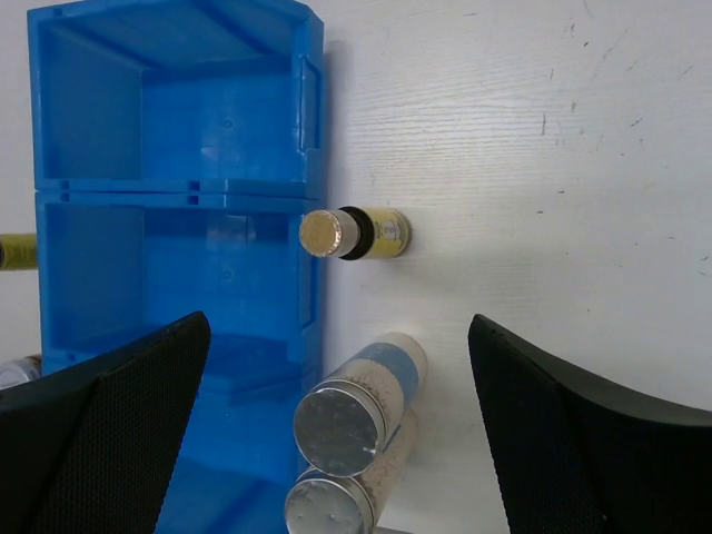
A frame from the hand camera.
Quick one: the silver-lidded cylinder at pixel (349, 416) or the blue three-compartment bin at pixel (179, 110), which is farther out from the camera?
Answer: The blue three-compartment bin.
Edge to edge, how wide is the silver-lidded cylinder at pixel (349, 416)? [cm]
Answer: 5.2 centimeters.
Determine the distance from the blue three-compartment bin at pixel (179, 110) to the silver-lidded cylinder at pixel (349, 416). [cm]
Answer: 37.0 centimeters.
